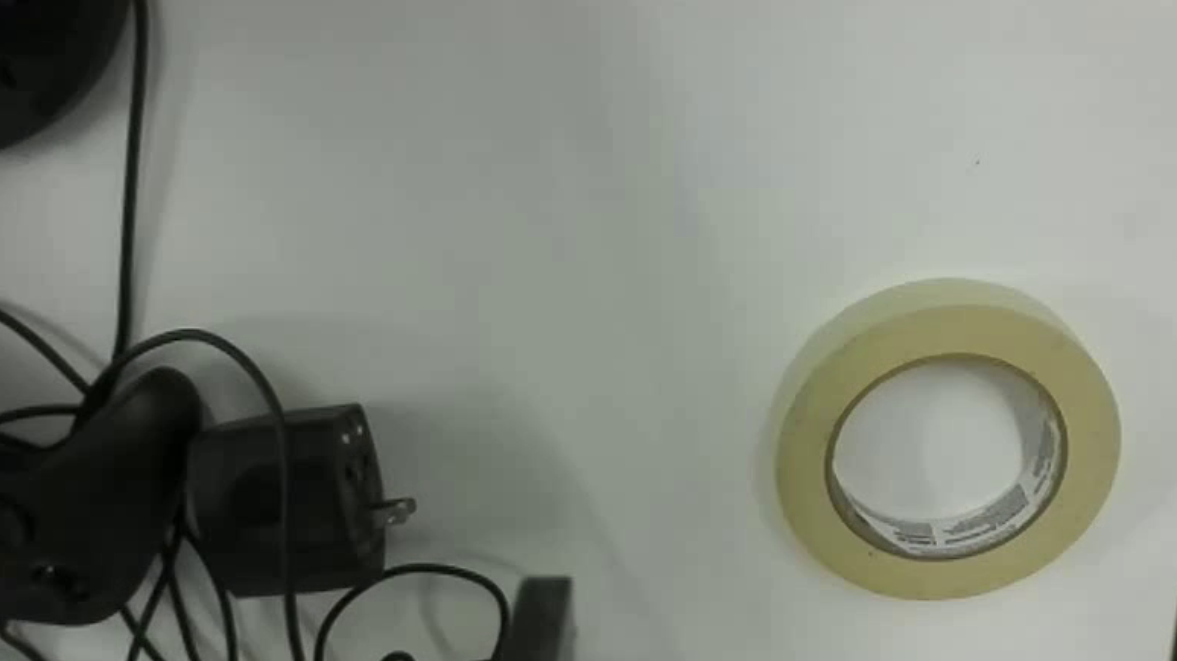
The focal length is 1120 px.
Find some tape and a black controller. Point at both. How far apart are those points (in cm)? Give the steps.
Tape: at (949, 318), depth ≈ 36.2 cm
Black controller: at (17, 531), depth ≈ 38.3 cm
Gap across the image ≈ 32.2 cm
Depth gap = 38.3 - 36.2 = 2.1 cm
Distance = sqrt(gap across the image^2 + depth gap^2) = sqrt(32.2^2 + 2.1^2) = 32.3 cm
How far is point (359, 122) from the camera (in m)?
0.357
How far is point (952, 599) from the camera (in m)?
0.442
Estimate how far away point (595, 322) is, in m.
0.388
